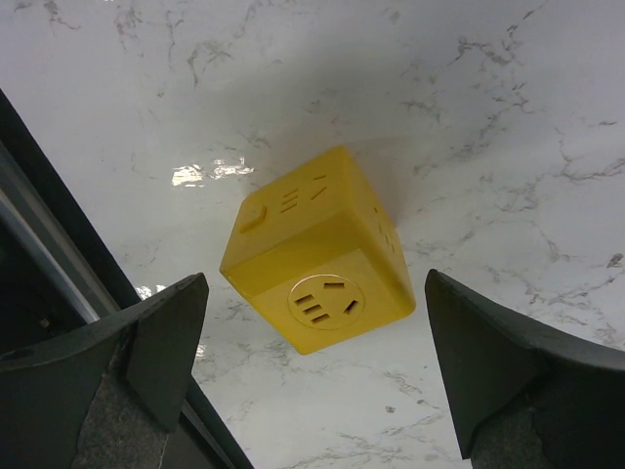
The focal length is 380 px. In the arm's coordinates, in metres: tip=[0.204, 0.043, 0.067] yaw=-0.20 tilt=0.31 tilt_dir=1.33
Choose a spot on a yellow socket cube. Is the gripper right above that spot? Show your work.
Yellow socket cube: pixel (313, 256)
Spot straight below the gripper: (313, 283)
Error right in the image ≈ 0.000 m
Error up in the image ≈ 0.014 m
Image right, in the arm's axes = (cos(yaw), sin(yaw)) = (cos(-0.20), sin(-0.20)) = (0.980, -0.199)
Image up, in the arm's axes = (-sin(yaw), cos(yaw)) = (0.199, 0.980)
Move = error right × image right + error up × image up = 0.000 × (0.980, -0.199) + 0.014 × (0.199, 0.980) = (0.003, 0.014) m
Goal = tip + move = (0.204, 0.043) + (0.003, 0.014) = (0.207, 0.057) m
Length of the move = √(0.003² + 0.014²) = 0.014 m
Lined up (within 0.02 m)? 0.014 < 0.02, so yes
